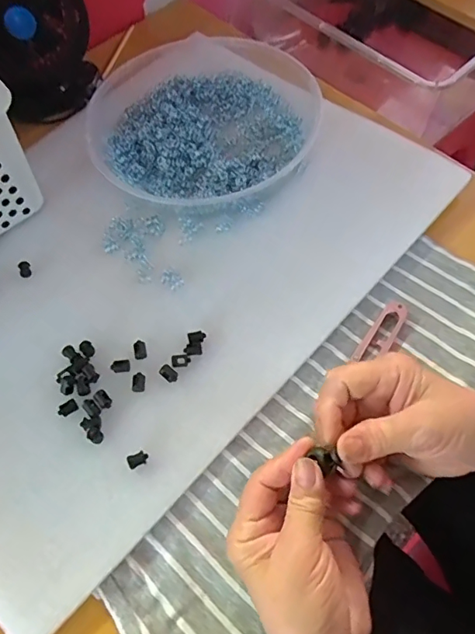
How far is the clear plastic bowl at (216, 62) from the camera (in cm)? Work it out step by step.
Opposite edges: (85, 116), (321, 116)
Real span ~ 23.8 cm
Apparent span = 321 - 85 = 236 px
Focal length ~ 490 px
Depth = focal length * real span / apparent span = 490 * 23.8 / 236 = 49.4 cm
